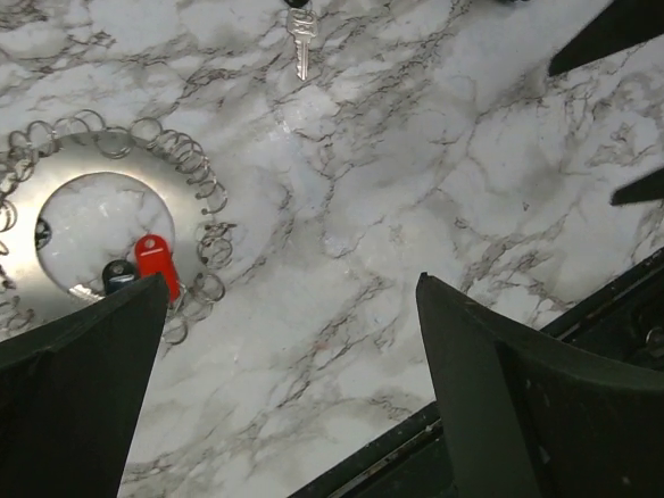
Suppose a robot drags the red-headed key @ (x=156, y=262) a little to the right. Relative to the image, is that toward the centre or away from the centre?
toward the centre
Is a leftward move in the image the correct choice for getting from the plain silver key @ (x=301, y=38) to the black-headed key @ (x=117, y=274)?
yes
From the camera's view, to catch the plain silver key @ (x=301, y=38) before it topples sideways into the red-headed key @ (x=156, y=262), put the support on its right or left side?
left
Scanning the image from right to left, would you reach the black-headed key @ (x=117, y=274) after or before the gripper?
after
